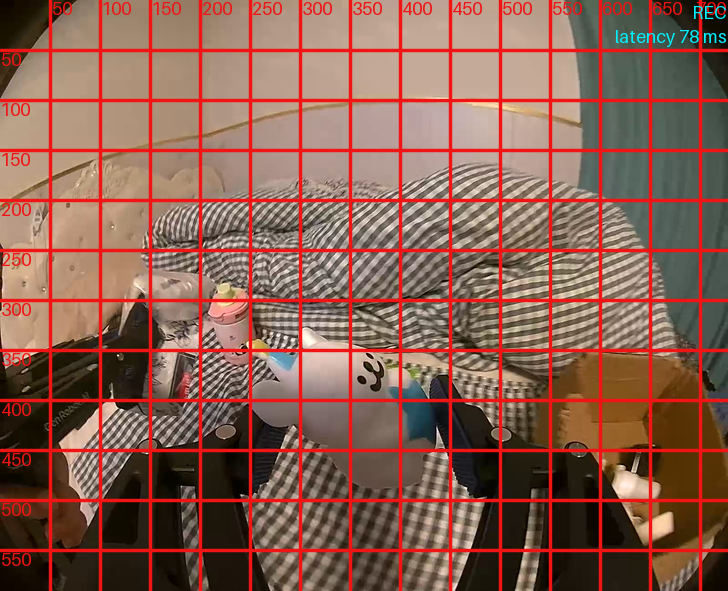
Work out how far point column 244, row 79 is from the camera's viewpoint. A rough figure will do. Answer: roughly 1.12 meters
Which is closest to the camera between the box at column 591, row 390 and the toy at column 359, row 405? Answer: the toy
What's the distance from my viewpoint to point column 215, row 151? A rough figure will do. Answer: roughly 1.43 meters
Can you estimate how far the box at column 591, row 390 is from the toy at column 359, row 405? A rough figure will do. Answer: roughly 0.39 meters
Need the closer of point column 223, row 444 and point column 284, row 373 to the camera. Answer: point column 223, row 444
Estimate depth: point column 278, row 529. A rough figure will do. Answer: roughly 0.25 meters
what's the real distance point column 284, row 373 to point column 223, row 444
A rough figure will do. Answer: roughly 0.03 meters
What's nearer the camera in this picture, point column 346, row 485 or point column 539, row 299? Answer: point column 346, row 485
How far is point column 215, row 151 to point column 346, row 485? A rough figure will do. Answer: roughly 1.90 meters
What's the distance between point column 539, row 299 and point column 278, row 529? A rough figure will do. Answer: roughly 0.49 meters
